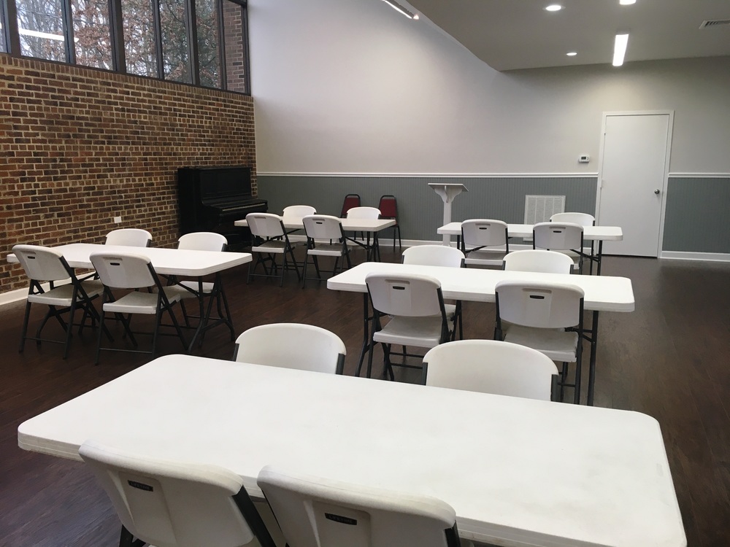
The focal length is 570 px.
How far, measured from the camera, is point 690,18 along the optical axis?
520 cm

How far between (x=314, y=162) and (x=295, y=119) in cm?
76

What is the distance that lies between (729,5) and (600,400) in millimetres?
3681

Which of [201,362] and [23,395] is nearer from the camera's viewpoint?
[201,362]

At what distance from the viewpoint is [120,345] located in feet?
14.4

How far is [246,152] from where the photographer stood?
31.2ft

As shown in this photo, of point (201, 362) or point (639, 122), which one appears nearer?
point (201, 362)

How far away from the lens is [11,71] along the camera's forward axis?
18.0 feet

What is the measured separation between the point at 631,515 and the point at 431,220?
7943 millimetres

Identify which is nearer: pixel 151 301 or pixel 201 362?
pixel 201 362

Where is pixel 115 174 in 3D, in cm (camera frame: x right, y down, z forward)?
(-298, -118, 681)

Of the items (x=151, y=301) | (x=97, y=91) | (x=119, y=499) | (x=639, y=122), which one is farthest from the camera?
(x=639, y=122)

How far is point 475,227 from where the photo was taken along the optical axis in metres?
5.57

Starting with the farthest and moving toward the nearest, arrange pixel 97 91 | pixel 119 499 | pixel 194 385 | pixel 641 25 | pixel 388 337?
pixel 97 91 → pixel 641 25 → pixel 388 337 → pixel 194 385 → pixel 119 499

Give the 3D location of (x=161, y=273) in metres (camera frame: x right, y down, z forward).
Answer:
(-1.36, 0.00, 3.80)

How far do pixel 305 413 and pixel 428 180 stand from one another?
7.60 m

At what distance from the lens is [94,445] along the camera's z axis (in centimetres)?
124

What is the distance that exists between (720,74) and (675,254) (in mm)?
2357

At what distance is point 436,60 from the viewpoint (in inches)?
334

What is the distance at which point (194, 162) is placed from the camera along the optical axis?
817 cm

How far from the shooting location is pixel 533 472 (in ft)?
4.26

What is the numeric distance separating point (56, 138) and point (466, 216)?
5.60 metres

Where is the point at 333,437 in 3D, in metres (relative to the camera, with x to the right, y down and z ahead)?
(-0.08, 0.42, 1.47)
